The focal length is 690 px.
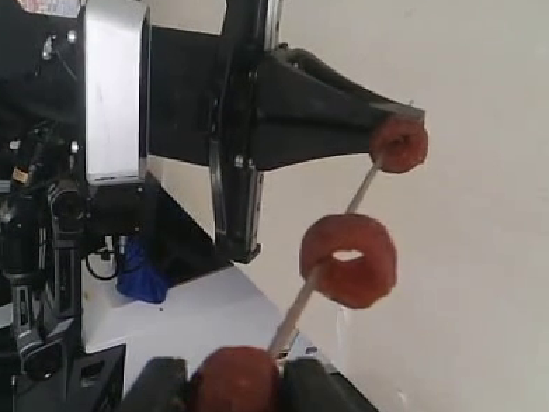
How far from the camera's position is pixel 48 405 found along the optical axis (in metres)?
1.469

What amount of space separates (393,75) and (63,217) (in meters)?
0.721

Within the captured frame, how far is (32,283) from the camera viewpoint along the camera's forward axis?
114.2cm

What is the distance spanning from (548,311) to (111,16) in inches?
11.85

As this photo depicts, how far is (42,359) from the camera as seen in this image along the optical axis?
1164mm

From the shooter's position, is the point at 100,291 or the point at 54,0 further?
the point at 54,0

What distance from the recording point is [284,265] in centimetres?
73.7

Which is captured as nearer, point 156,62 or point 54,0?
point 156,62

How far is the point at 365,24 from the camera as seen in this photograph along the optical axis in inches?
23.44

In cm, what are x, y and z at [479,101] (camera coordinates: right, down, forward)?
(13.6, -6.9, 47.4)

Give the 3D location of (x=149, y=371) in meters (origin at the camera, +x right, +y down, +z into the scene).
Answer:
(-0.020, 0.026, 0.107)

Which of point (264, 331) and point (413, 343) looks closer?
point (413, 343)

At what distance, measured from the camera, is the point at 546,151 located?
1.389 feet

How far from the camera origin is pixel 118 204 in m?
1.166

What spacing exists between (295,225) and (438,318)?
232mm

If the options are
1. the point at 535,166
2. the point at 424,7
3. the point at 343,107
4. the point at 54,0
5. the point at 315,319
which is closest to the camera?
the point at 343,107

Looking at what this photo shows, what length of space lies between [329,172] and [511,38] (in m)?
0.235

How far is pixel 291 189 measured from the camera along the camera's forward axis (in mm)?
719

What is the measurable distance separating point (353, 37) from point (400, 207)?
16.3 centimetres

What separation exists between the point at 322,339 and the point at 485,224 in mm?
247

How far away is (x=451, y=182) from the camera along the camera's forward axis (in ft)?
1.635

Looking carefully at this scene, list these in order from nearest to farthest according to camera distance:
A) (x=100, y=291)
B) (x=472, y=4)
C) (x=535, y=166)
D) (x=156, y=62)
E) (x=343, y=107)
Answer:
1. (x=343, y=107)
2. (x=156, y=62)
3. (x=535, y=166)
4. (x=472, y=4)
5. (x=100, y=291)

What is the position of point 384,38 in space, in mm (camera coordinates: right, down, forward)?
(88, -135, 570)
